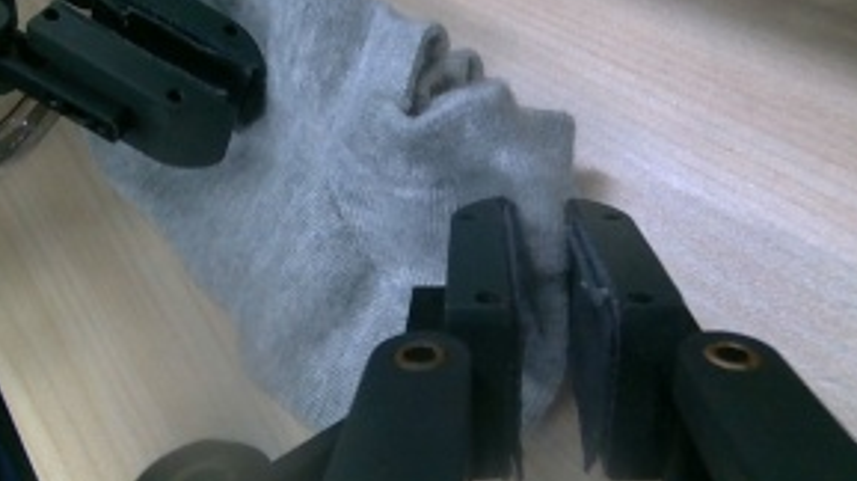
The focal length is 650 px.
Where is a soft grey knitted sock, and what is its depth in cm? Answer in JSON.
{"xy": [389, 138], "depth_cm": 10.9}
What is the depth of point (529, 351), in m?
0.094
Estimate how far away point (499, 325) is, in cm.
7.0
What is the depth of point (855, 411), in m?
0.093
